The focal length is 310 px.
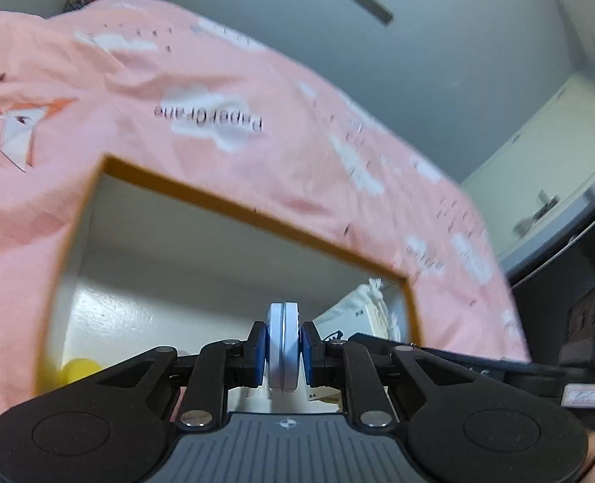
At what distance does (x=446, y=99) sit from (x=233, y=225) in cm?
228.2

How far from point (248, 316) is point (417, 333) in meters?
0.17

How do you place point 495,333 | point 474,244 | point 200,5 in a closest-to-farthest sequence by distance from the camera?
1. point 495,333
2. point 474,244
3. point 200,5

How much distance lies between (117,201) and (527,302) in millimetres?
2336

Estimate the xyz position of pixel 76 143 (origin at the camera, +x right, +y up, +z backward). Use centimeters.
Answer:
(-23.6, 11.0, -25.7)

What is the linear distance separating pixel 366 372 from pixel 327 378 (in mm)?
21

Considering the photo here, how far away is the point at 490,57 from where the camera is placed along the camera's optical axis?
5.299 ft

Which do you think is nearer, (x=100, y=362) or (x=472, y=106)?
(x=100, y=362)

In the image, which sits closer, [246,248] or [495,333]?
[246,248]

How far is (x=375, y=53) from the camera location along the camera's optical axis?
1.66 m

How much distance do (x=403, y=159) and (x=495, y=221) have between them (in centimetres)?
157.2

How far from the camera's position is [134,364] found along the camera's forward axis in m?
0.08

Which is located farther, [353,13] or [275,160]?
[353,13]

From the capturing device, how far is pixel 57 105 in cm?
25.7

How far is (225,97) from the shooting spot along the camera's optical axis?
0.44 m

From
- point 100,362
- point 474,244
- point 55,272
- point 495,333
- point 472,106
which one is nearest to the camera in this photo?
point 55,272

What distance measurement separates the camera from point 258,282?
296 millimetres

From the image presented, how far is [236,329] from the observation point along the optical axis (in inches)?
11.00

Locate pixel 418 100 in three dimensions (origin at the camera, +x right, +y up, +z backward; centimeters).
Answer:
(86.5, 101.4, -191.0)

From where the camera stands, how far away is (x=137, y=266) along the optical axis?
0.793ft

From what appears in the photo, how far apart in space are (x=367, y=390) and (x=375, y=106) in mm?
2178

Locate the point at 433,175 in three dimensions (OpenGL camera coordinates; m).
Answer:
(0.516, 0.256, -1.072)

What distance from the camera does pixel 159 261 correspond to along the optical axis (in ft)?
0.82
